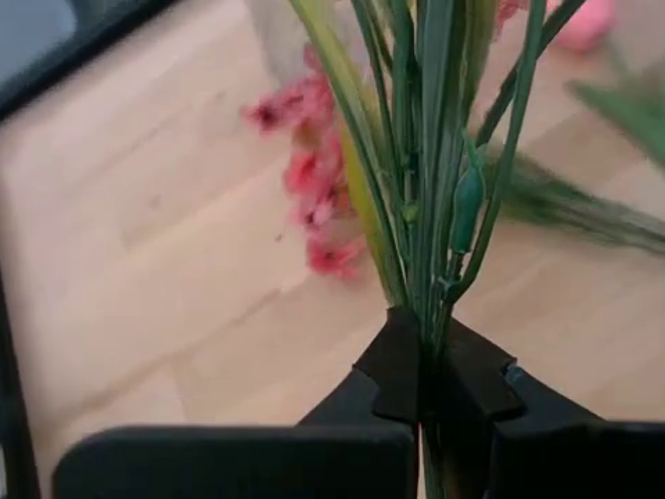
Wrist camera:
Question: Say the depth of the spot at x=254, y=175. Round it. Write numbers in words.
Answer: thirteen inches

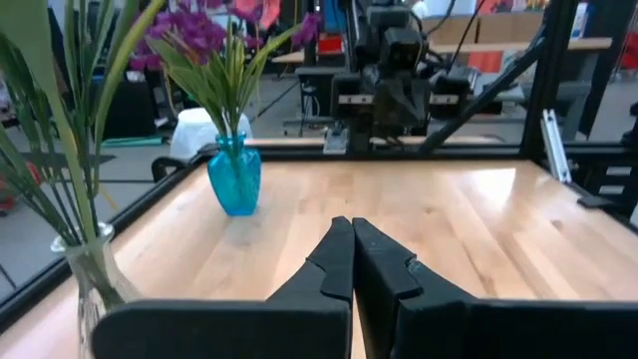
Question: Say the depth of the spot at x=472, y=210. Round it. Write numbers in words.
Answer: twenty inches

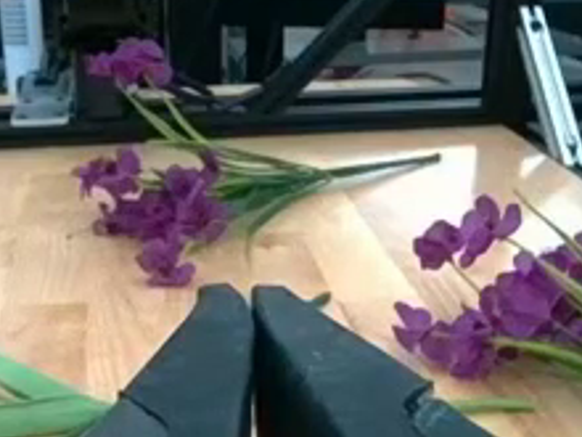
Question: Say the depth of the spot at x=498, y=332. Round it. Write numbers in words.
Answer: seventeen inches

